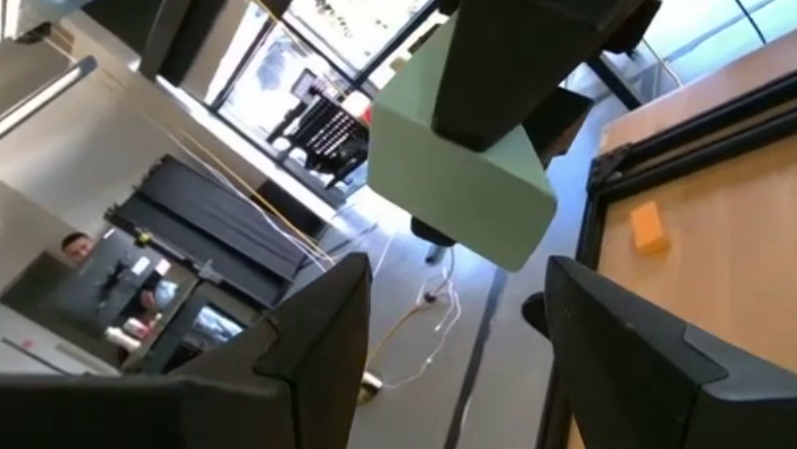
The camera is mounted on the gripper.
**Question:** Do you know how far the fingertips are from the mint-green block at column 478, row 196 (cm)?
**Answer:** 1.8

